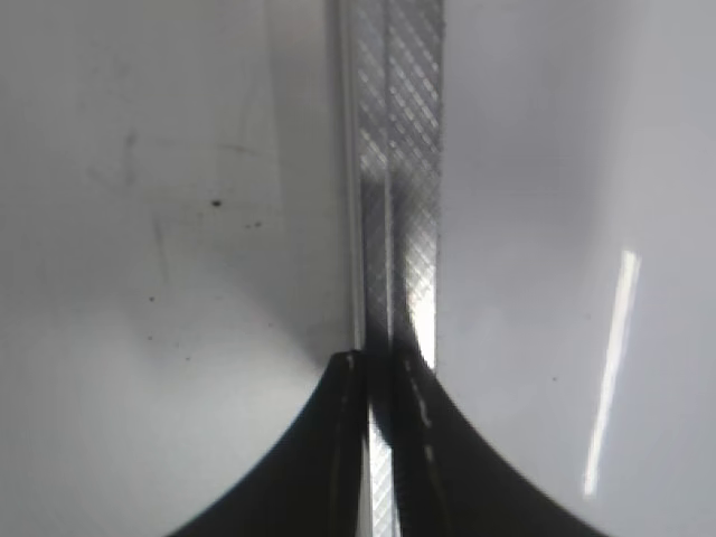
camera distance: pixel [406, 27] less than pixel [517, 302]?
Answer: yes
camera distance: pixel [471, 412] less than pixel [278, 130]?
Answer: no
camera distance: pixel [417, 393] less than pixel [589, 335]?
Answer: yes
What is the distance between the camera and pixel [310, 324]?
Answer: 11.6 cm
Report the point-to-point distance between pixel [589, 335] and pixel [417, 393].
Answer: 4.8 cm
